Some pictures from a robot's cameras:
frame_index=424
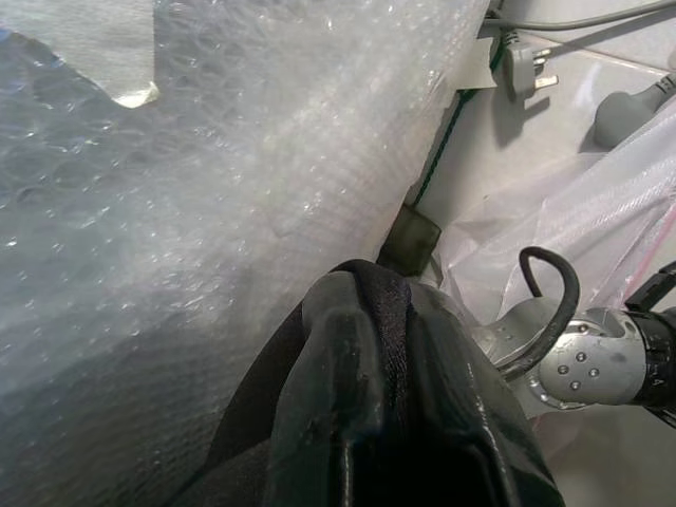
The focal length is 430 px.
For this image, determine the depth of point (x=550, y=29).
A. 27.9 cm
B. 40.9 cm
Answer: B.
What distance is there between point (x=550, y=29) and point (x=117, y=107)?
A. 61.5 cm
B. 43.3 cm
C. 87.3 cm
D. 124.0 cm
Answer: B.
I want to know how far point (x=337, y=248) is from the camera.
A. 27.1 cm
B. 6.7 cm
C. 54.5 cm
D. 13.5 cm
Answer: A.
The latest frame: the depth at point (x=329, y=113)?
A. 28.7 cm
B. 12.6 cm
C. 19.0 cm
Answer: C.
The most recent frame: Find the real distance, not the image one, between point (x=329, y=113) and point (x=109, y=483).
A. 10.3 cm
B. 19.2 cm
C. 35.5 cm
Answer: B.
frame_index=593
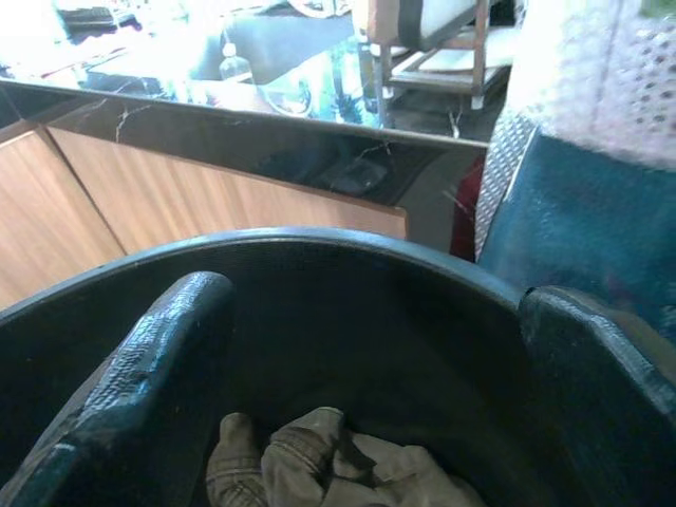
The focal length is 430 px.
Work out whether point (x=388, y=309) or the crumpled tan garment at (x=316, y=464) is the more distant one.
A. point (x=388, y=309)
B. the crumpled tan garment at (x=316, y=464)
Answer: B.
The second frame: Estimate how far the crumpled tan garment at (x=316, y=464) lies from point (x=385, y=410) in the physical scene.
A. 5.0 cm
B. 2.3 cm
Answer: A.
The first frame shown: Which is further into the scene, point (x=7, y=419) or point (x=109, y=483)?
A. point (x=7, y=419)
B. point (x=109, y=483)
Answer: B.
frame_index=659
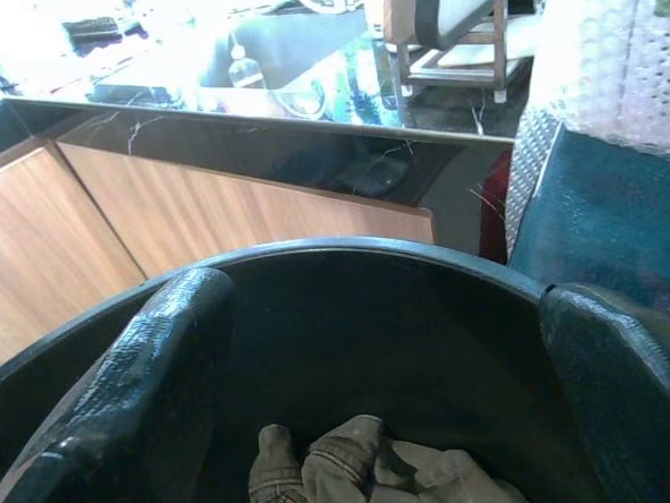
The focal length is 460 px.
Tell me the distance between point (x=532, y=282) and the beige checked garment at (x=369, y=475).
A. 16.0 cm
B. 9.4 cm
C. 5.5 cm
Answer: A.
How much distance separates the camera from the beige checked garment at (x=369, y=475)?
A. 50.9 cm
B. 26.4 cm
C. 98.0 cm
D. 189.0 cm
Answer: B.
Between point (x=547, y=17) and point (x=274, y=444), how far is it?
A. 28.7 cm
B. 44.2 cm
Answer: A.
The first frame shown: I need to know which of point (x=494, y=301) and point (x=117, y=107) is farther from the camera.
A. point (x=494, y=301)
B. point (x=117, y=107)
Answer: A.
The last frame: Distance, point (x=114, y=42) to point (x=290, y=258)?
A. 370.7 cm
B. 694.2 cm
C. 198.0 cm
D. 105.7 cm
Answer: D.
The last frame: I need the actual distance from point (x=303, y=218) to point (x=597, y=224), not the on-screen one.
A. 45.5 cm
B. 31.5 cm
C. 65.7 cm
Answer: A.
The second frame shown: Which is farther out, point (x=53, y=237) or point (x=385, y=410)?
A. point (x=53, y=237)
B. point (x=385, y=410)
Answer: A.
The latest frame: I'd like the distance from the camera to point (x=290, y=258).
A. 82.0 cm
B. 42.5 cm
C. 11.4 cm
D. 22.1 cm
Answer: D.
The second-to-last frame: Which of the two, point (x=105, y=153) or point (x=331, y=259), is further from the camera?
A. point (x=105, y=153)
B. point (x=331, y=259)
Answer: A.
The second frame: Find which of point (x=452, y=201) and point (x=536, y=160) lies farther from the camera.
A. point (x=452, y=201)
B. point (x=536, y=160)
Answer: A.
